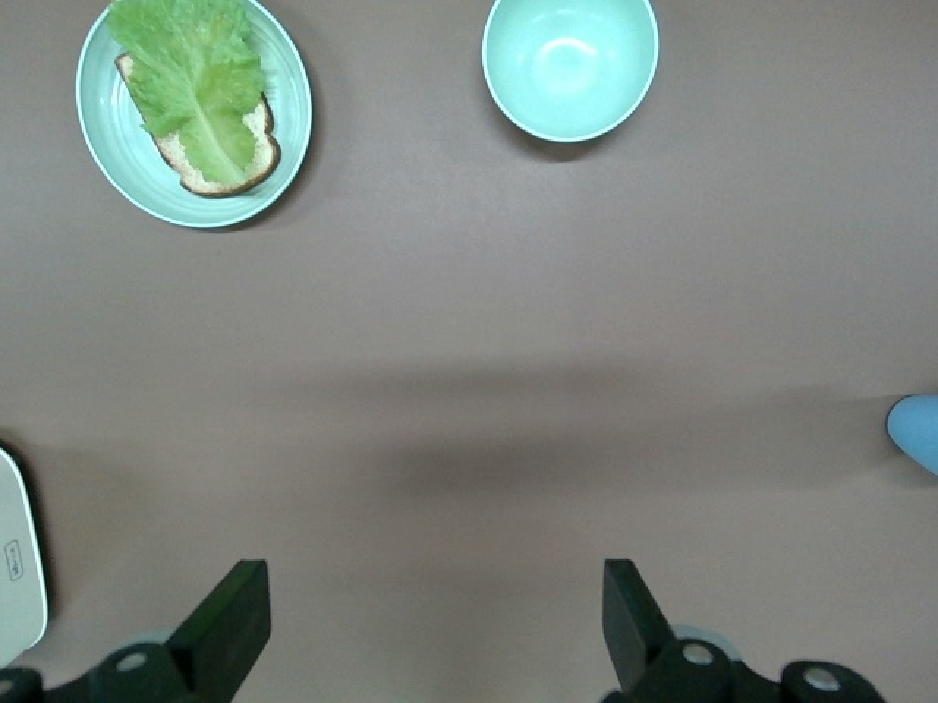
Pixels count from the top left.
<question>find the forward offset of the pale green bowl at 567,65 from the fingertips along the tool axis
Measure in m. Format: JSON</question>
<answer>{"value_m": 0.336}</answer>
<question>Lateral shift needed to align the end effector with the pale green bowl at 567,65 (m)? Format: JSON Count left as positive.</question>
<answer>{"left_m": -0.089}</answer>
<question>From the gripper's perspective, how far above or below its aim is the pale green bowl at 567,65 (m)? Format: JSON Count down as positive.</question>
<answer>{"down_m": -0.280}</answer>
